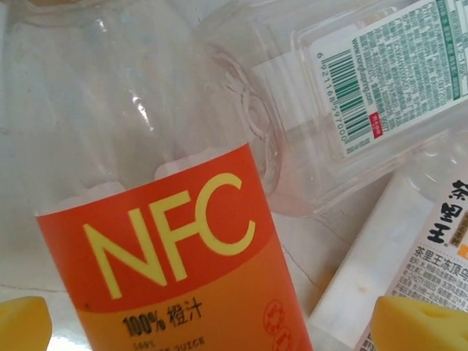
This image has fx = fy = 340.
Q: Sweeping a sheet leftward across the whole view, which ends up covered last: the green-white label at pixel (418, 62) or the orange-white label at pixel (171, 263)?
A: The orange-white label.
Q: A vertical line sweeps across the photo from left to right. Which does it reach last, the green-white label at pixel (418, 62) or the orange-white label at pixel (171, 263)?
A: The green-white label.
Q: If the items were numbered upward starting from the bottom of the picture, which of the green-white label at pixel (418, 62) or the orange-white label at pixel (171, 263) gets the larger number?
A: The green-white label.
Q: Which border of the frame, right or left, lies nearest the orange NFC bottle at pixel (148, 137)?
A: Left.
